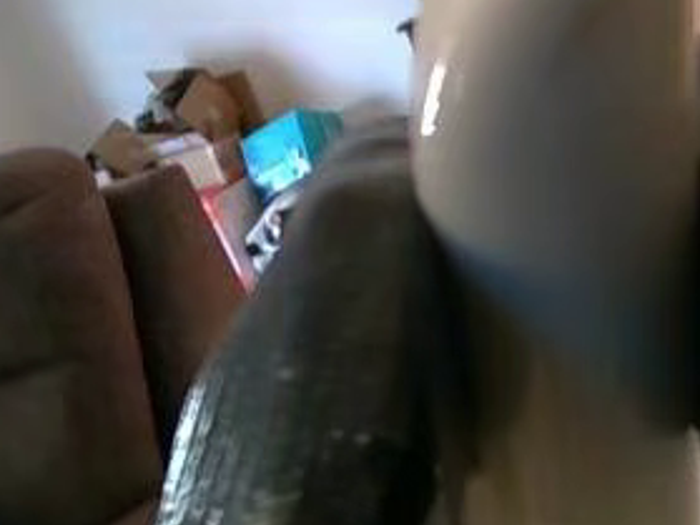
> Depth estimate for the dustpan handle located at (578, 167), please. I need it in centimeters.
6 centimeters.
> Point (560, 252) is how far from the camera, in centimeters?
7 centimeters.
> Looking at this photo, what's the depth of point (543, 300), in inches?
3 inches.
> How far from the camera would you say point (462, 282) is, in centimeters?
8 centimeters.
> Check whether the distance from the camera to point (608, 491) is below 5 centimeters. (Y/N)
N.
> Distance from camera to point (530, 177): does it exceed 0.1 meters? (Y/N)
N.
